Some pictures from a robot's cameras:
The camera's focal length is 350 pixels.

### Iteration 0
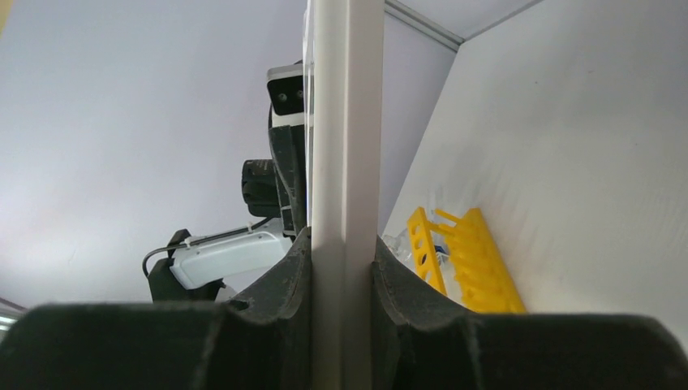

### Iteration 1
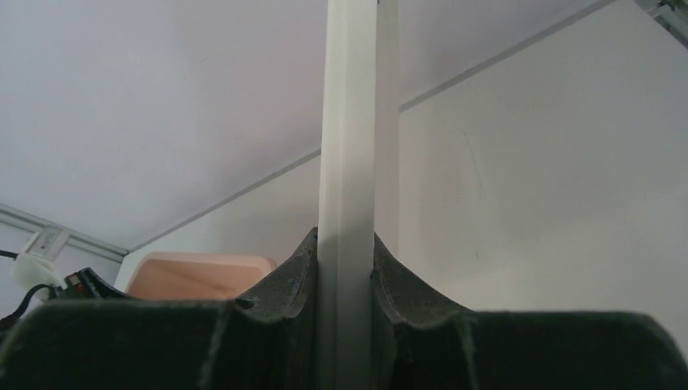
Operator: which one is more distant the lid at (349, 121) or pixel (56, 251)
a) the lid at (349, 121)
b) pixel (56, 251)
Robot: b) pixel (56, 251)
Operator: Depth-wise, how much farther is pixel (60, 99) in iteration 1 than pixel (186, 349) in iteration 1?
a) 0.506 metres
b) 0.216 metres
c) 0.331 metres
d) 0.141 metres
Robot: a) 0.506 metres
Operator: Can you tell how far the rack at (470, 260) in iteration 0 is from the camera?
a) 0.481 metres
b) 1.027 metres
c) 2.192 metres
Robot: a) 0.481 metres
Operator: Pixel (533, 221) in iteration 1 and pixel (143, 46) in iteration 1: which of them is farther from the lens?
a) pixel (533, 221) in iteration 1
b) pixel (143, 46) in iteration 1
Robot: b) pixel (143, 46) in iteration 1
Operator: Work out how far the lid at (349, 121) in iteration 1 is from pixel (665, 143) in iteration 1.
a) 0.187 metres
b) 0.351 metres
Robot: b) 0.351 metres
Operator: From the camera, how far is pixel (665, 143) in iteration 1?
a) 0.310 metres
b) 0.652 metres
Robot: a) 0.310 metres
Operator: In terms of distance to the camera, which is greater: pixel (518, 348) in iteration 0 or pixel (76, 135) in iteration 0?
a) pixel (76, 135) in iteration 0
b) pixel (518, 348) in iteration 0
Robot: a) pixel (76, 135) in iteration 0
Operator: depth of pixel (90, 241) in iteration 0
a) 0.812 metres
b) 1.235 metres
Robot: a) 0.812 metres
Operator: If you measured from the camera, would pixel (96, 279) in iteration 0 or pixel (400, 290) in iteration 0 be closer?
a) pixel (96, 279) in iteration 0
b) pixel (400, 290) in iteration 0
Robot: b) pixel (400, 290) in iteration 0
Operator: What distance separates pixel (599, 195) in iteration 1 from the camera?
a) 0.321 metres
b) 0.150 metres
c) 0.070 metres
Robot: a) 0.321 metres
